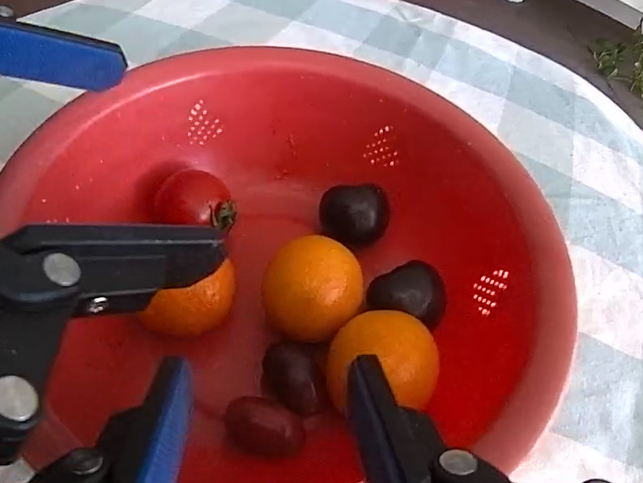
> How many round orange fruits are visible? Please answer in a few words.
Three orange fruits
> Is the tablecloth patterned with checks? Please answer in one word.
Yes
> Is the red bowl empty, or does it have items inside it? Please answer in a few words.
It has items inside
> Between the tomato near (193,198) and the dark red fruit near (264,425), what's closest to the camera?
dark red fruit
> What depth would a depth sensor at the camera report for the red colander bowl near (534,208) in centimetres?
15.5
